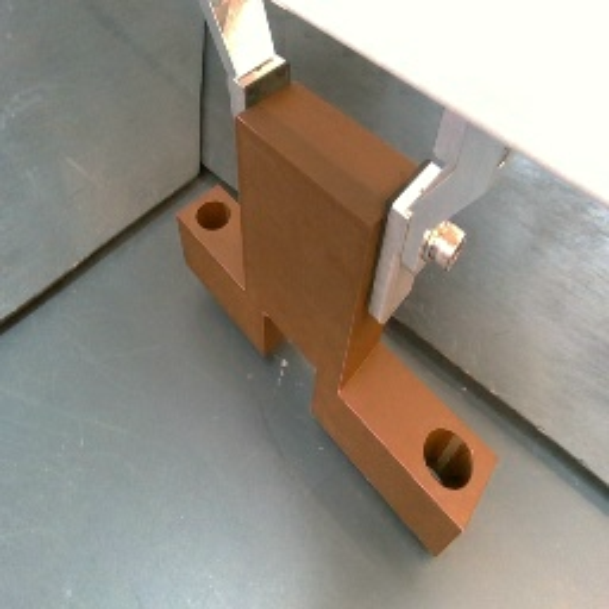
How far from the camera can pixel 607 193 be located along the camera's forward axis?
61 millimetres

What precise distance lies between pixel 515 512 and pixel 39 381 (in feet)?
0.828

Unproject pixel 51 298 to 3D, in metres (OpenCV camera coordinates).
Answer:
(-0.158, -0.004, 0.238)

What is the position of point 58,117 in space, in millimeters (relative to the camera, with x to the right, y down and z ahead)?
(-154, -92, 238)

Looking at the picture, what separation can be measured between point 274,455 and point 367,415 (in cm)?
5.1

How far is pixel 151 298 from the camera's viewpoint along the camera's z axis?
0.781 feet

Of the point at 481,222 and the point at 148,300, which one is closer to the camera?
the point at 481,222

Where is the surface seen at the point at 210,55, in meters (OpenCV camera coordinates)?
(-0.069, -0.149, 0.292)

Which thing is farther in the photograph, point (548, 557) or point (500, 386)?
point (500, 386)

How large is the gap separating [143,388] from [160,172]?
0.131m

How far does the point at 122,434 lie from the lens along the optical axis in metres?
0.192

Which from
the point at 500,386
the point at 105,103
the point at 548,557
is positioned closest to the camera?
the point at 548,557

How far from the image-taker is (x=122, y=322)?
0.228 m

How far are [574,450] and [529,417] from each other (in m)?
0.021

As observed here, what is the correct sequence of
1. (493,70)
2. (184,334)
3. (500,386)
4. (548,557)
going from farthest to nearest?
1. (184,334)
2. (500,386)
3. (548,557)
4. (493,70)

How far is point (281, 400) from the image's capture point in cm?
20.2

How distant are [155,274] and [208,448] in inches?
4.12

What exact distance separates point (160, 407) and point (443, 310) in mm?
159

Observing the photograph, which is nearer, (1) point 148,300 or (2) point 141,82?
(1) point 148,300

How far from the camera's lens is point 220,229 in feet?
0.729

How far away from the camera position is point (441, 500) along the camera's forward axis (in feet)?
0.492

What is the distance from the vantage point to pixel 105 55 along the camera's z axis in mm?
255

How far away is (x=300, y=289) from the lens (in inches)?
6.10
